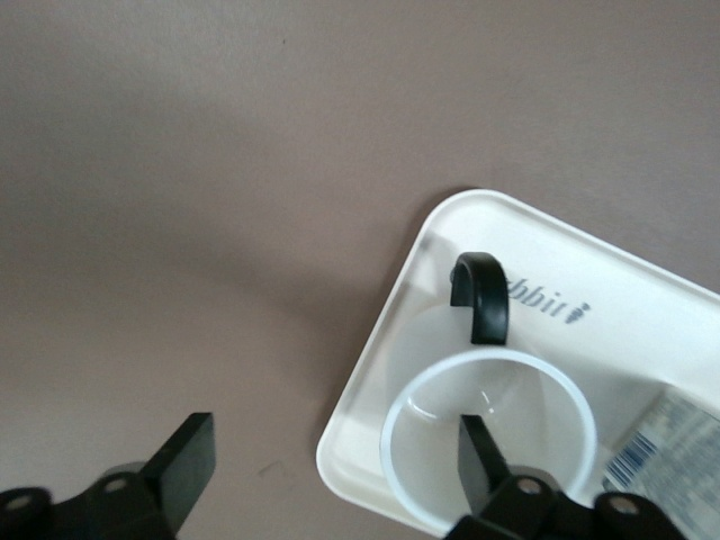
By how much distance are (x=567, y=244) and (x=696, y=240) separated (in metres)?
0.077

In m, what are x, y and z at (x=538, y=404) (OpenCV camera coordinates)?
(0.096, 0.071, 0.239)

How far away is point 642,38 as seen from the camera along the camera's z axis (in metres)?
0.232

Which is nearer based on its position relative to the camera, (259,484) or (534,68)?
(534,68)

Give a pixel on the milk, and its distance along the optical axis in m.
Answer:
(663, 444), 0.253 m

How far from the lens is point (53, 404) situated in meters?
0.293

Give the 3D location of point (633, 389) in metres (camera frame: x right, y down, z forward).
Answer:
(0.172, 0.073, 0.275)

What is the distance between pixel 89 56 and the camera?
242 mm

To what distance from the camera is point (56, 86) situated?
246 mm

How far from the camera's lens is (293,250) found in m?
0.264

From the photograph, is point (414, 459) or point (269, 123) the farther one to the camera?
point (269, 123)

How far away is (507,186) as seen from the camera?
0.826 feet

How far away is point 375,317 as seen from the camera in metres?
0.273

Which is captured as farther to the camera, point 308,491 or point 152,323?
point 308,491

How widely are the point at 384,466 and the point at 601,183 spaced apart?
0.196 m

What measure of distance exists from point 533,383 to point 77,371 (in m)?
0.290

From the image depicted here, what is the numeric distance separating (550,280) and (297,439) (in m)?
0.193

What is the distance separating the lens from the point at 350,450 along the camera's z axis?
0.289 meters
